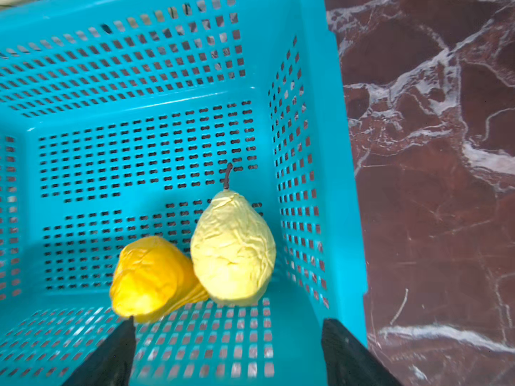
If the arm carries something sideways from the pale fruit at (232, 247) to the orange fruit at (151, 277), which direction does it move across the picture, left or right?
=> left
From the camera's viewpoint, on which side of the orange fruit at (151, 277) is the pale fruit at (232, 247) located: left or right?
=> right
